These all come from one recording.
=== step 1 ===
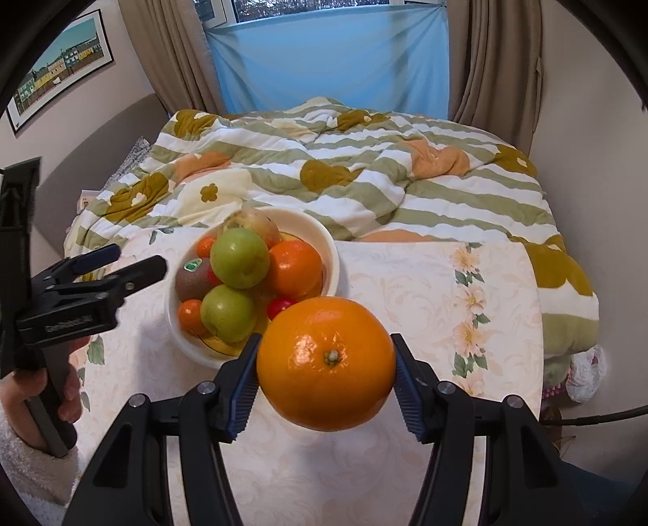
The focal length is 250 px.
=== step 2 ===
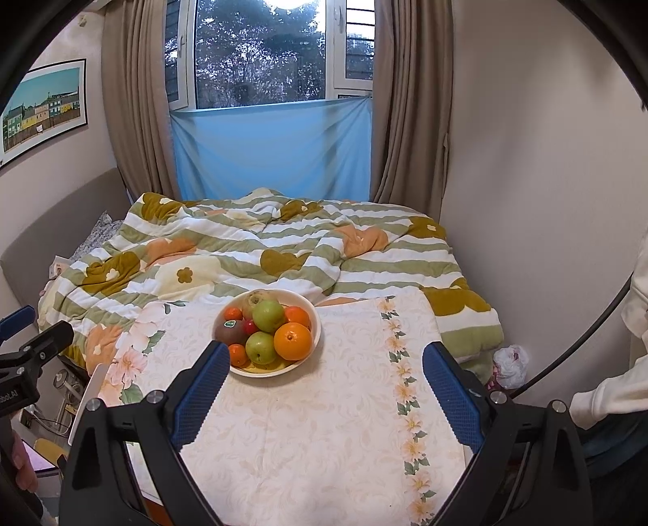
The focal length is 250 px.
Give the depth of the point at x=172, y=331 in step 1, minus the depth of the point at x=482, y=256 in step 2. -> -729mm
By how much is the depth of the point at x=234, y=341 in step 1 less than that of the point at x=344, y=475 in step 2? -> 40mm
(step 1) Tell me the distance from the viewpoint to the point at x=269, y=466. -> 167mm
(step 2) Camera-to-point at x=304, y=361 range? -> 374mm
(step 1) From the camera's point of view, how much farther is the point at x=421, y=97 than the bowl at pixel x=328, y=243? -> 755mm
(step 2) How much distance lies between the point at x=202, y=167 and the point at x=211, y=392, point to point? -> 1758mm
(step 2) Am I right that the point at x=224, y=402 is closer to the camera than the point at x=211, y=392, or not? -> No
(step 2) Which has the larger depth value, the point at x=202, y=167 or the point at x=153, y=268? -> The point at x=202, y=167
